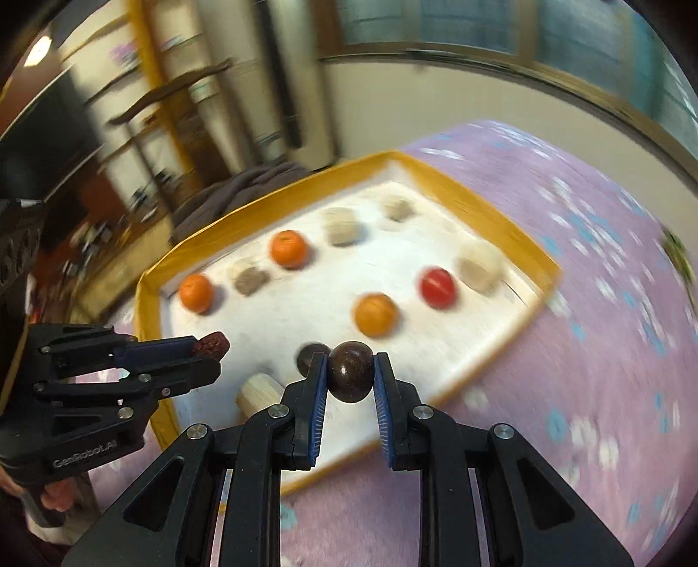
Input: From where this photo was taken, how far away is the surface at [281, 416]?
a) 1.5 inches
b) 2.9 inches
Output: b) 2.9 inches
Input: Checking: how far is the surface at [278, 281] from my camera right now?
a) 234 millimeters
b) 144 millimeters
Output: a) 234 millimeters
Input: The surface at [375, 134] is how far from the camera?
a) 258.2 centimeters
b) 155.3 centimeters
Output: b) 155.3 centimeters
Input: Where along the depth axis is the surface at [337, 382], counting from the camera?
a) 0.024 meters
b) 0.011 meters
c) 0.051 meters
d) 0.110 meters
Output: d) 0.110 meters
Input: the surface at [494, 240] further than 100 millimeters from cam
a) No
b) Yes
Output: b) Yes
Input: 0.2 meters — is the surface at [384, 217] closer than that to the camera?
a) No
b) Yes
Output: a) No
